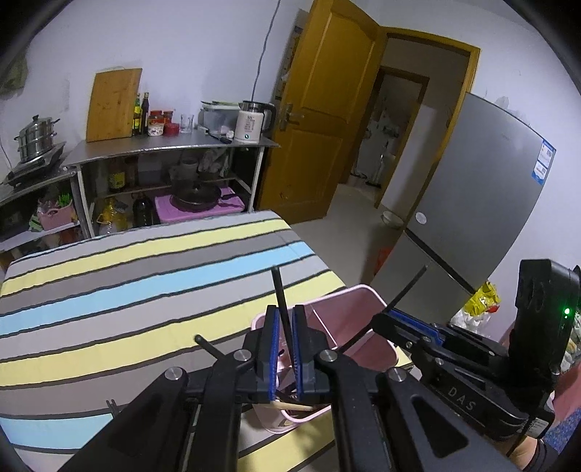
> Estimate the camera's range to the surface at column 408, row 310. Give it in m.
Looks like 1.05 m.
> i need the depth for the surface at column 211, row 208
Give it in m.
Around 1.23 m.
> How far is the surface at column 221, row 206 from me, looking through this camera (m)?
About 1.27 m from the camera.
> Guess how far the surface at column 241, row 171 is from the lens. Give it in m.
The surface at column 241, row 171 sits about 1.48 m away.
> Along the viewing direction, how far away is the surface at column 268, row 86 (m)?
1.31 m or so.
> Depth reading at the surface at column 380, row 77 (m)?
Roughly 2.27 m.
